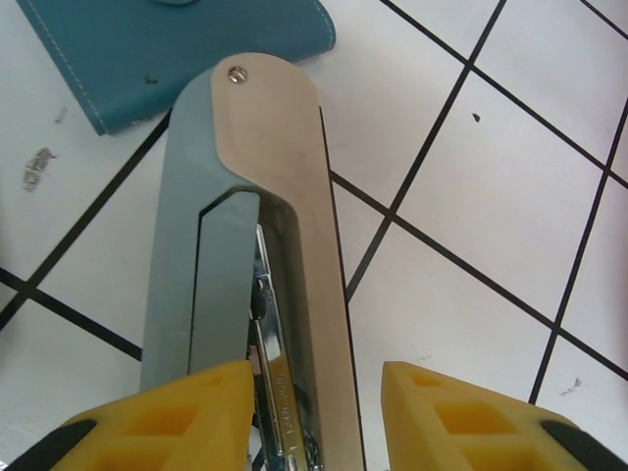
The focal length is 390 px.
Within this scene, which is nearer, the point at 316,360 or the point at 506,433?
the point at 506,433

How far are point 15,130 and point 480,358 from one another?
0.677 feet

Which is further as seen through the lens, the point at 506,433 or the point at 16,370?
the point at 16,370

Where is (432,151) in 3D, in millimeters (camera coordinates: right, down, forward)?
(58, -42, 187)

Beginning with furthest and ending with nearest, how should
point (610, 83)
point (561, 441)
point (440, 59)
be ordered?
point (610, 83) > point (440, 59) > point (561, 441)

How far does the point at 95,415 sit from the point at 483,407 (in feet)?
0.227

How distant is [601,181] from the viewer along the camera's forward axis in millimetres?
214

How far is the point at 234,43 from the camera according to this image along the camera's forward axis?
5.99 inches

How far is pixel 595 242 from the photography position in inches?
8.01

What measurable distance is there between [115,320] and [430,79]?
0.179 metres

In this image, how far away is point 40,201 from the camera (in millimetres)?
136

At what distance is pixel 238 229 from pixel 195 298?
2.4 centimetres

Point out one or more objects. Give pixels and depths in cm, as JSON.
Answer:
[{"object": "notebook", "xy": [177, 49], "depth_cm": 14.5}, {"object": "counter", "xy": [471, 195], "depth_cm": 18.8}, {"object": "stapler", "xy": [245, 195], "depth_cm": 11.6}]

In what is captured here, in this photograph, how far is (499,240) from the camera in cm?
18.7

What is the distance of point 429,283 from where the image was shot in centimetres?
17.2

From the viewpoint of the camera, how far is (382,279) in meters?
0.166

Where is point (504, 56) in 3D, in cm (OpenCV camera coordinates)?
(10.7, -10.0, 21.3)

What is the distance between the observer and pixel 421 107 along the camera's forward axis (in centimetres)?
19.0
